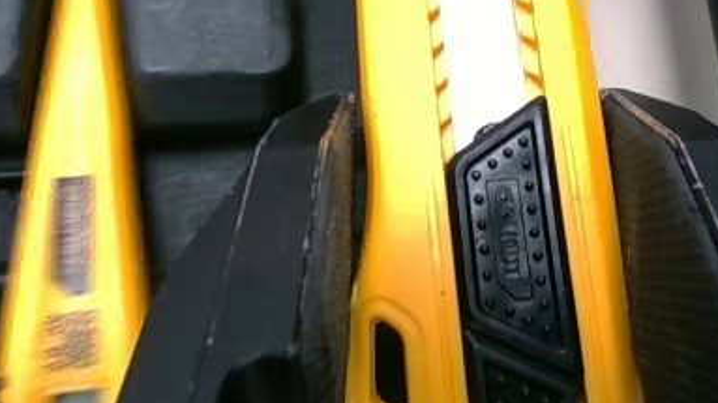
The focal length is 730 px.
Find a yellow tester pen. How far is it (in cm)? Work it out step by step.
Position in the image: (75, 298)
Endpoints: (21, 215), (141, 235)
Apparent size = √((141 − 21)² + (235 − 215)²) = 122 px
Real size ≈ 1.7 cm
Depth = focal length × real size ÷ apparent size = 730 × 1.7 ÷ 122 = 10.2 cm
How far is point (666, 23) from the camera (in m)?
0.140
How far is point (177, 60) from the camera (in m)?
0.112
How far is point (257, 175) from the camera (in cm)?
7.4
